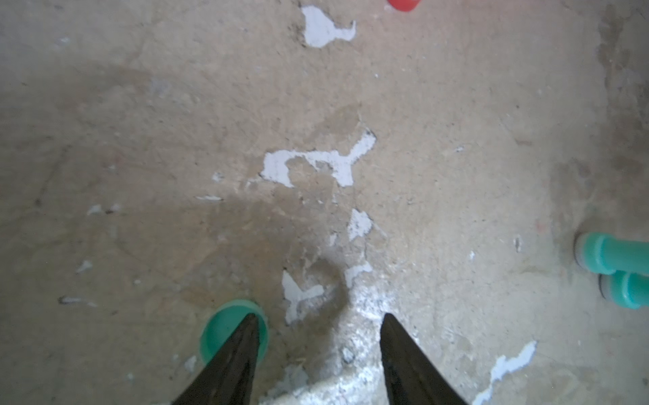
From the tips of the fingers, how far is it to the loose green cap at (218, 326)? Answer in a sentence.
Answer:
From the end effector fingertips to the loose green cap at (218, 326) it is 1.7 in.
